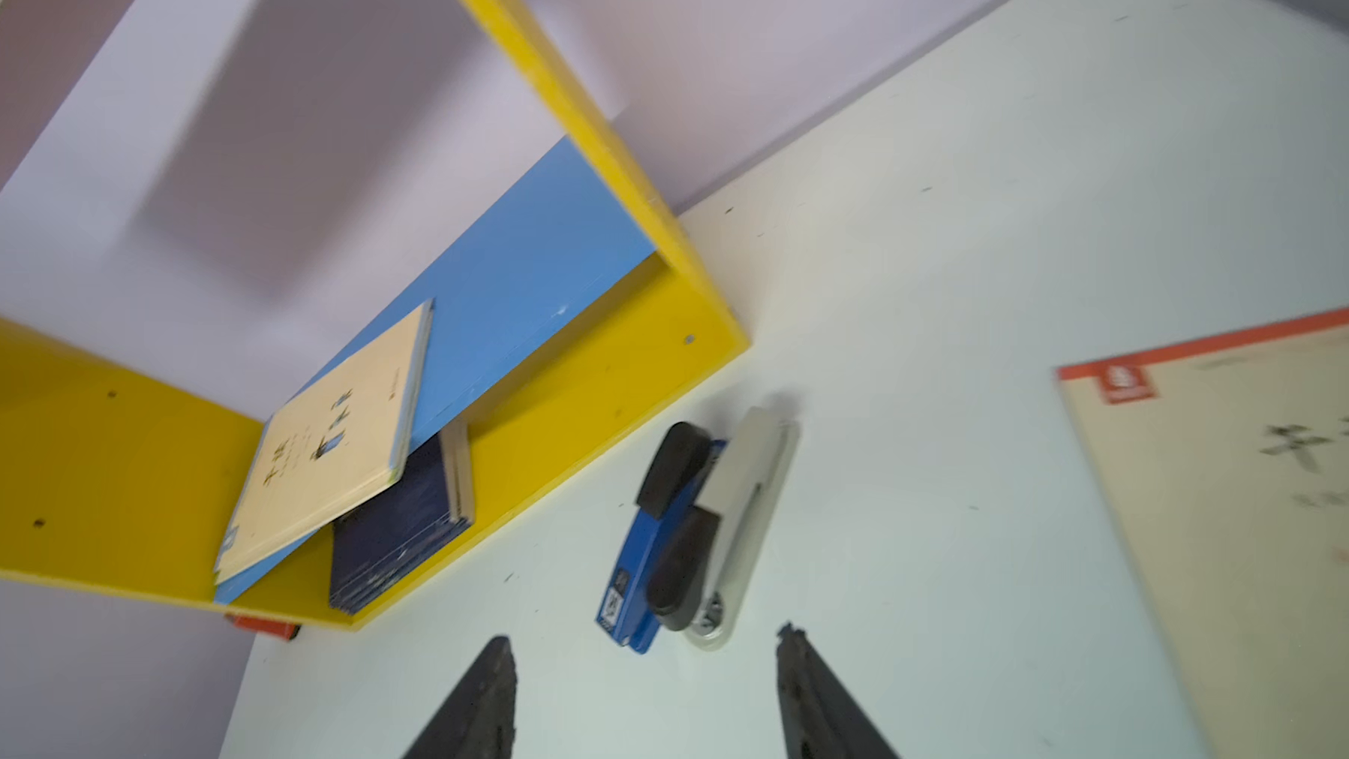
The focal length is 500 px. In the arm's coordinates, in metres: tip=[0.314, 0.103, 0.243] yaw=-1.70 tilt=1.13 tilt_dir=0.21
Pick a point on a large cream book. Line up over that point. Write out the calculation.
Large cream book: at (1226, 429)
Where the gripper would land: (910, 699)
Gap right in the picture ≈ 0.160 m
Gap up in the picture ≈ 0.097 m
Picture right, in the arm's axes = (cos(yaw), sin(yaw)) = (cos(-1.70), sin(-1.70)) = (-0.129, -0.992)
Picture up, in the arm's axes = (-sin(yaw), cos(yaw)) = (0.992, -0.129)
Move = gap right × picture right + gap up × picture up = 0.160 × (-0.129, -0.992) + 0.097 × (0.992, -0.129) = (0.076, -0.171) m
Goal = tip + move = (0.314, 0.103) + (0.076, -0.171) = (0.390, -0.068) m
Length of the move = √(0.076² + (-0.171)²) = 0.187 m
Already lined up (within 0.02 m)? 0.187 ≥ 0.02, so no
